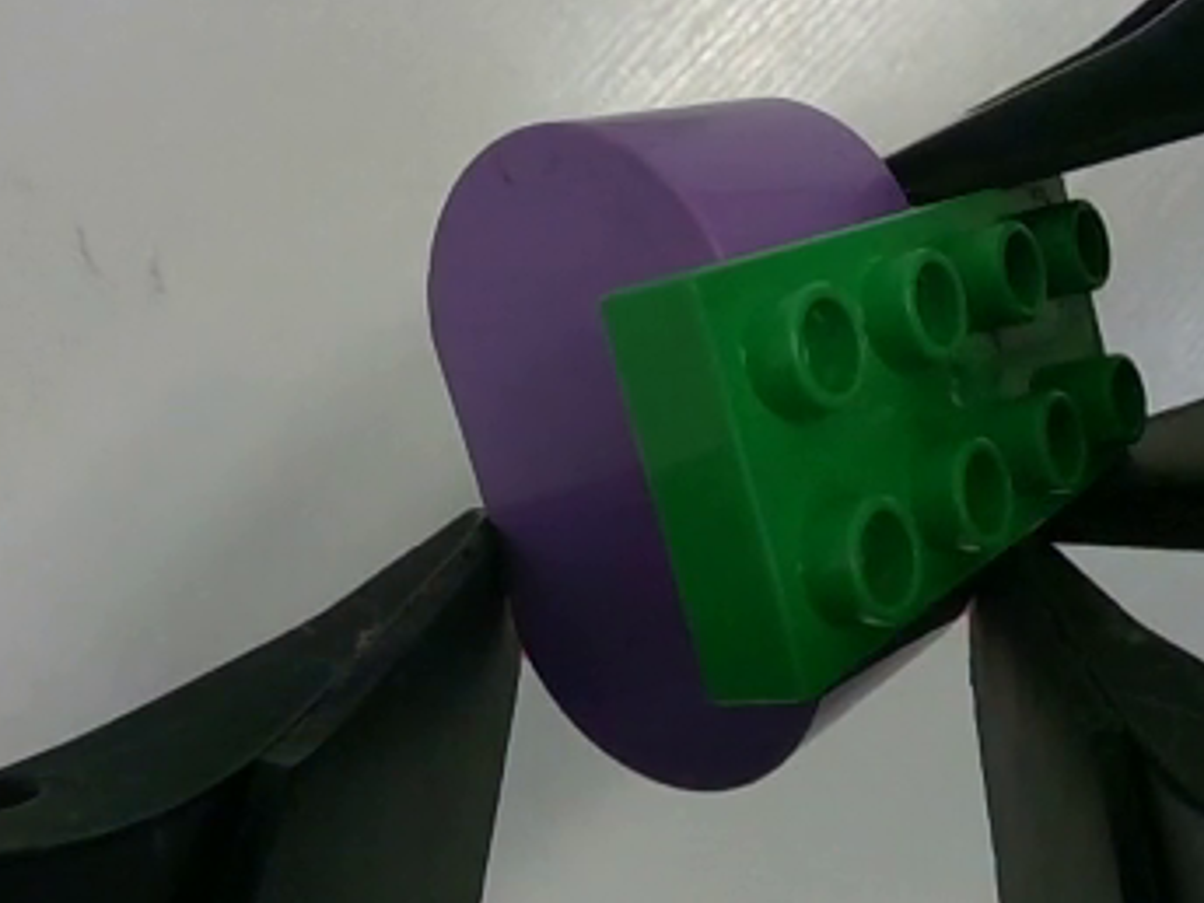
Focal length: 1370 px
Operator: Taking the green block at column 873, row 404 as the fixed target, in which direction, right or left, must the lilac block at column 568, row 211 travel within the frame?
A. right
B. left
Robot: A
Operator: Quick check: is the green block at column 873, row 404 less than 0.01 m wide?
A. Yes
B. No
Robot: B
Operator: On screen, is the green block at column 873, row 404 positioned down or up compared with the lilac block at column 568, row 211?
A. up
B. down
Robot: B
